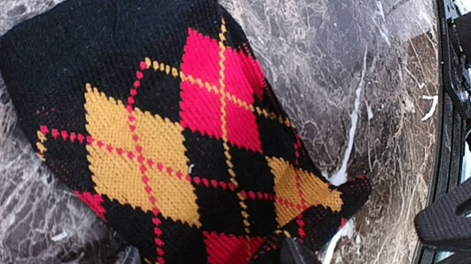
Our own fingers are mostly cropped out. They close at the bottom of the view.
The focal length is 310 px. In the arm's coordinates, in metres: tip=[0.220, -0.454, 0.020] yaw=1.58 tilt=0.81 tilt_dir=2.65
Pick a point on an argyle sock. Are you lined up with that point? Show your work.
Argyle sock: pixel (145, 101)
Where the gripper would land, going straight down: (197, 250)
Offset right in the image ≈ -0.021 m
Offset up in the image ≈ 0.054 m
Image right, in the arm's axes = (cos(yaw), sin(yaw)) = (cos(1.58), sin(1.58)) = (-0.009, 1.000)
Image up, in the arm's axes = (-sin(yaw), cos(yaw)) = (-1.000, -0.009)
Move = offset right × image right + offset up × image up = -0.021 × (-0.009, 1.000) + 0.054 × (-1.000, -0.009) = (-0.054, -0.021) m
Goal = tip + move = (0.220, -0.454) + (-0.054, -0.021) = (0.166, -0.475) m
Length of the move = √((-0.054)² + (-0.021)²) = 0.058 m
Lined up (within 0.02 m)? 0.058 ≥ 0.02, so no
